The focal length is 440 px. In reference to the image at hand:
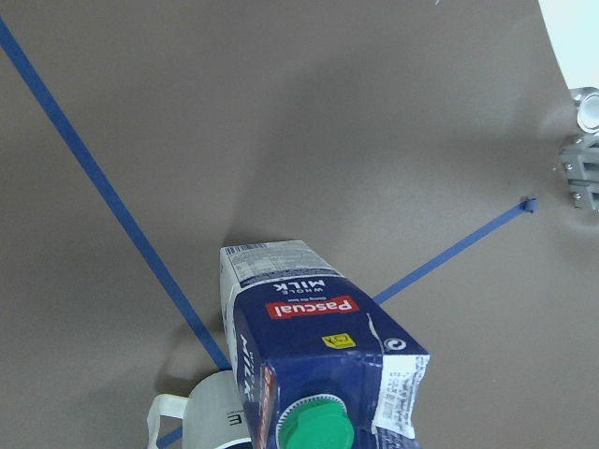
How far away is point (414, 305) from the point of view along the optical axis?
43.7 cm

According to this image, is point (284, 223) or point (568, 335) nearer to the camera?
point (284, 223)

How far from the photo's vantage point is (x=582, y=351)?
518 mm

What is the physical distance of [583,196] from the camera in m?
0.460

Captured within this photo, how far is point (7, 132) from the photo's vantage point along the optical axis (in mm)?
306

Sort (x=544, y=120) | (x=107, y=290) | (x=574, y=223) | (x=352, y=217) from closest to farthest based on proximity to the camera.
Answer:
(x=107, y=290) < (x=352, y=217) < (x=544, y=120) < (x=574, y=223)

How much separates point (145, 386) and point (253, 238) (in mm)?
155

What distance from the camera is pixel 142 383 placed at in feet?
1.211

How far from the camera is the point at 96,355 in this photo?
353mm

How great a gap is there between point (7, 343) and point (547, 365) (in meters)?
0.544

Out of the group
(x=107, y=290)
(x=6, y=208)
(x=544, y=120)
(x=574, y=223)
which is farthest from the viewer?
(x=574, y=223)

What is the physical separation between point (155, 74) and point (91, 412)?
0.914 feet

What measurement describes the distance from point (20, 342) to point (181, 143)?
0.197 metres

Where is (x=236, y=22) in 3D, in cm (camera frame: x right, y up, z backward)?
(-4.9, 15.9, -33.8)

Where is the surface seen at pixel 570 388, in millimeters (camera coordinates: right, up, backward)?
(327, -196, -524)

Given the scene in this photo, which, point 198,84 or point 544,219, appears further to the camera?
point 544,219

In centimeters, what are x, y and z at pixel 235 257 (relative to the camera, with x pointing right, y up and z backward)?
(-5.0, -2.4, -33.6)

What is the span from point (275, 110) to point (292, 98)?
0.70 inches

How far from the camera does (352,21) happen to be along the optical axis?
1.195 feet

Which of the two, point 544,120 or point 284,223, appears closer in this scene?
point 284,223

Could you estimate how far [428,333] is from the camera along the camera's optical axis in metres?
0.449

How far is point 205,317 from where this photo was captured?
1.231 feet

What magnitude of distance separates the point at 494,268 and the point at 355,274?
6.28 inches
